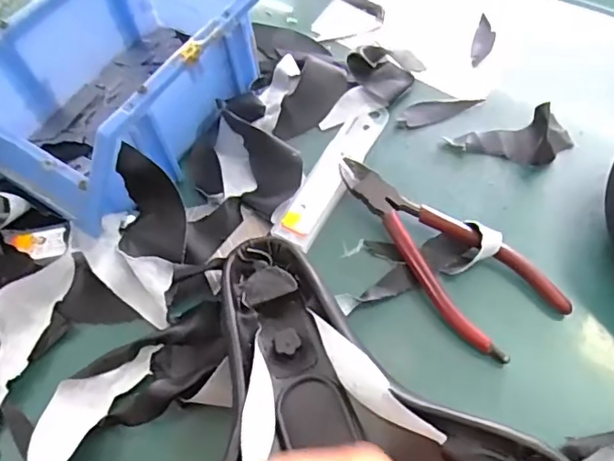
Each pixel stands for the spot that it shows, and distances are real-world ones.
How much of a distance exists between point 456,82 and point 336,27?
0.11 metres

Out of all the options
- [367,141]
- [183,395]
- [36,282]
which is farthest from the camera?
[367,141]

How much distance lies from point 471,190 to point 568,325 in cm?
10.3

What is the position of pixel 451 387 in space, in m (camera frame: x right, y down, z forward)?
(0.079, 0.085, 0.291)

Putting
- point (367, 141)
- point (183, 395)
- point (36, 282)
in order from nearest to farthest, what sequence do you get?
point (183, 395), point (36, 282), point (367, 141)

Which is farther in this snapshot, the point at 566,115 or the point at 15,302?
the point at 566,115

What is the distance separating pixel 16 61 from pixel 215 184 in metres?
0.15

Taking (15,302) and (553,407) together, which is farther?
(15,302)

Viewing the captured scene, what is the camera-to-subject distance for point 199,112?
0.37 metres

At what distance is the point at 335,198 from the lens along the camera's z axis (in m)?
0.35

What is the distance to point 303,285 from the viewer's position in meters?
0.28

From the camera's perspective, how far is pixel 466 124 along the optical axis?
379 mm

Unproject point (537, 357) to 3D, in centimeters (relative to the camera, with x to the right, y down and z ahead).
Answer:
(13.0, 7.1, 29.9)

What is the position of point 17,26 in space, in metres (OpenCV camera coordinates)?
(-0.179, -0.126, 0.348)

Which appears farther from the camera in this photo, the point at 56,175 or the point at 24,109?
the point at 24,109

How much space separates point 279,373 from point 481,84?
0.868ft

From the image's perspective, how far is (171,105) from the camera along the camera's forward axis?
0.33 meters

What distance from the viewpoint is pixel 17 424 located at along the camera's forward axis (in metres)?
0.30

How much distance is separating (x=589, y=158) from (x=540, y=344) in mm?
140

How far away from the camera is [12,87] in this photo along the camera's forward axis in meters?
0.36

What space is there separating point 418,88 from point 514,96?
0.234 feet

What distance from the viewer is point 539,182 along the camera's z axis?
1.169 feet

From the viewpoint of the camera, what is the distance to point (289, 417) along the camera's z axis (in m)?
0.25
